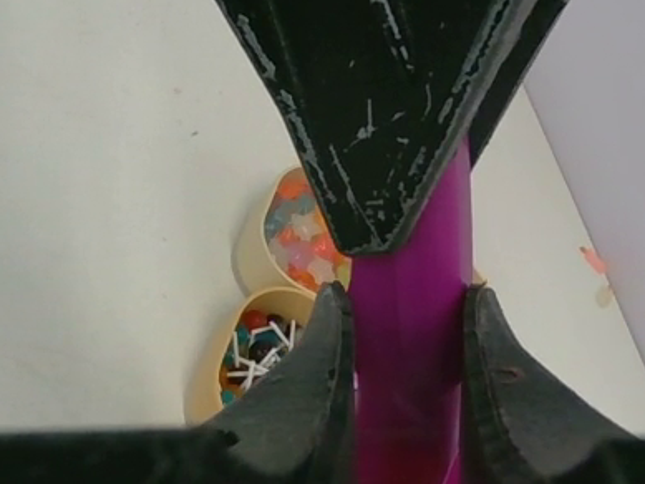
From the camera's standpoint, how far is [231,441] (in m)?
0.075

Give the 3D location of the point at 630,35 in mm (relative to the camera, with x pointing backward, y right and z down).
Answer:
(-697, 319, -214)

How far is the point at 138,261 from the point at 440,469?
1.085 ft

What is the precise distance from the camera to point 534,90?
2.624 feet

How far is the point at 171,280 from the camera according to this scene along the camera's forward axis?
444mm

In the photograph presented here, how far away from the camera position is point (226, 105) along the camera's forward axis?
1.763 feet

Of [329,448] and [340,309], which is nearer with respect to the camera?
[329,448]

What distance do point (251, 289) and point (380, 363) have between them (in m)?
0.324

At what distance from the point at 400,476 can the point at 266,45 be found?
0.270 ft

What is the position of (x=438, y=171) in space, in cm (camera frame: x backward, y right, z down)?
(-11.6, 1.9, -1.2)

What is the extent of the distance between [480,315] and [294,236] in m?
0.351

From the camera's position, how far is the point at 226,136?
1.716 ft

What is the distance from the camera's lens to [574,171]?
0.750m

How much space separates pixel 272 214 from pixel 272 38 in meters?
0.355

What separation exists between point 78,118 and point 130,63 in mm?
66

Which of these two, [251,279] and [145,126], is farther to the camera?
[145,126]

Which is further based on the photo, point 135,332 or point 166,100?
point 166,100

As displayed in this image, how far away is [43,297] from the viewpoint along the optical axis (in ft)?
1.312

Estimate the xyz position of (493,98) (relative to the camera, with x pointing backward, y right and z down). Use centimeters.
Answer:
(-12.9, 3.2, -2.7)

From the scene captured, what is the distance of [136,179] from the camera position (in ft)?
1.527

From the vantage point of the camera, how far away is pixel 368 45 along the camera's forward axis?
0.107 metres

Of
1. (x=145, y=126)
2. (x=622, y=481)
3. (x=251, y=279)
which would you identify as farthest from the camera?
(x=145, y=126)

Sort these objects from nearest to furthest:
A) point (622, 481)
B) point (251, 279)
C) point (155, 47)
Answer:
1. point (622, 481)
2. point (251, 279)
3. point (155, 47)
